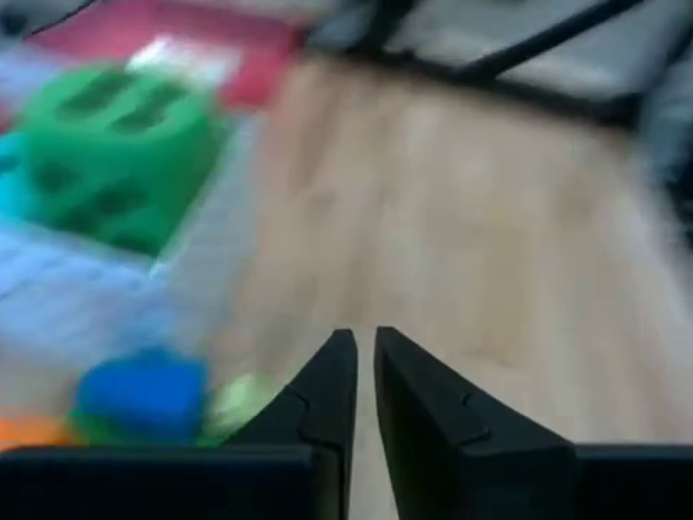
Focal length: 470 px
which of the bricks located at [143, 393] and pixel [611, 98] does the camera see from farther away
My answer is pixel [611, 98].
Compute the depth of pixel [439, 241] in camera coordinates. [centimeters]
The depth is 43.2 cm.
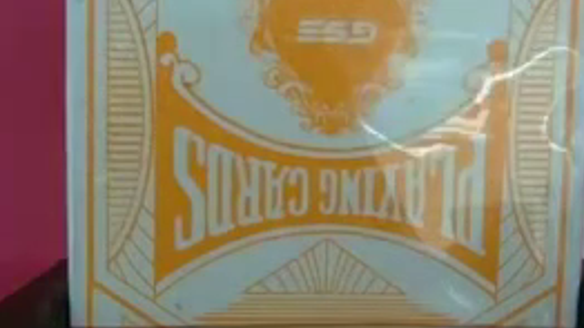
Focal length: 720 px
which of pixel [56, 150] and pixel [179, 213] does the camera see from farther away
My answer is pixel [56, 150].
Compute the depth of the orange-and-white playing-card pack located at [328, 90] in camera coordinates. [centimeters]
The depth is 8.9 cm.
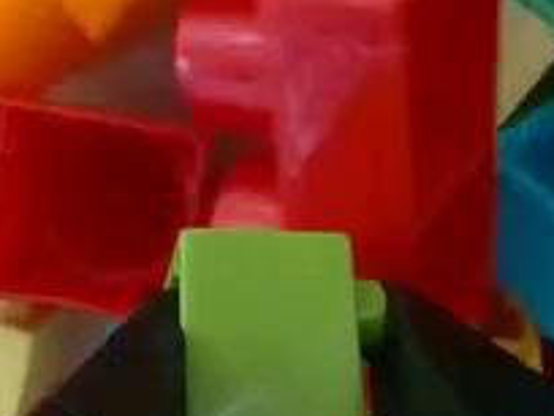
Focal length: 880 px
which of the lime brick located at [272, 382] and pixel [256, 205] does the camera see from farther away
My answer is pixel [256, 205].
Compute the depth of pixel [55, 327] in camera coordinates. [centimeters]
The depth is 14.4 cm.
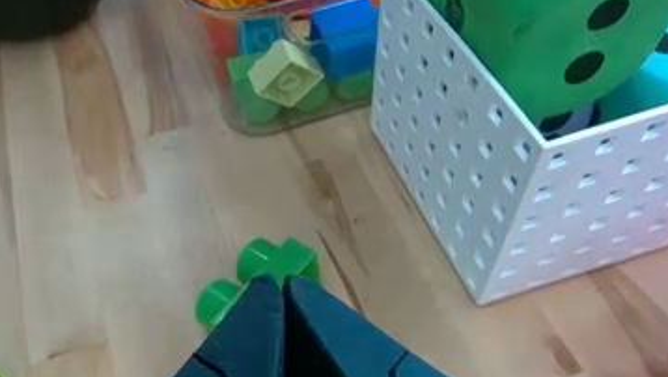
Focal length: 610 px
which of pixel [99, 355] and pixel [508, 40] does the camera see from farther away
My answer is pixel [99, 355].
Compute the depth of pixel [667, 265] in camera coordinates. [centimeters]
The depth is 35.1 cm.
